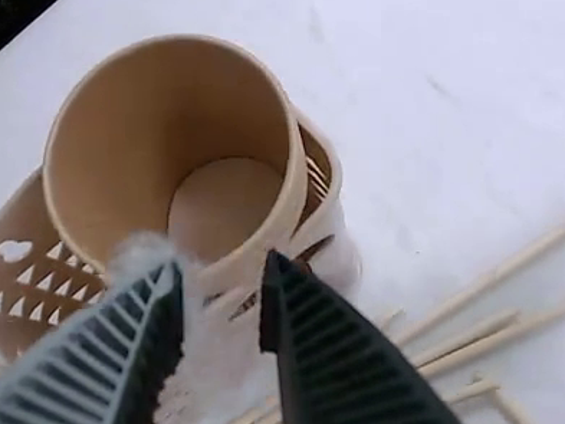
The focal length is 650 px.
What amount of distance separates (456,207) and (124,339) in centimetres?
24.6

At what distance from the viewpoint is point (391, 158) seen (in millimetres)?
335

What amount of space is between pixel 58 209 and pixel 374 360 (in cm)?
11.0

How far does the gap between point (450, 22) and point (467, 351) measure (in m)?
0.163

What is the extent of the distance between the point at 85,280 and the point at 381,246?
0.143 meters

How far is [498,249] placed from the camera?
0.324 m

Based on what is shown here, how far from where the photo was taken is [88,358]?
0.104 metres

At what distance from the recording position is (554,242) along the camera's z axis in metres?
0.323

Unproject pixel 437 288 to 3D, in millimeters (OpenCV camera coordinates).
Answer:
(72, 35, 324)

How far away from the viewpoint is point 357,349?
0.111m

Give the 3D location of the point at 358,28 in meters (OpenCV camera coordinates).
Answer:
(0.041, -0.098, 0.348)

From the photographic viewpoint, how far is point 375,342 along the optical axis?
0.368 ft

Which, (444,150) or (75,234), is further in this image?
(444,150)

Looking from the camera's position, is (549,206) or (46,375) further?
(549,206)

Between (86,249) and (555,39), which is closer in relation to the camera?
(86,249)

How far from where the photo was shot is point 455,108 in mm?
336

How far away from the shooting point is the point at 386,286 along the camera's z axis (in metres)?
0.326
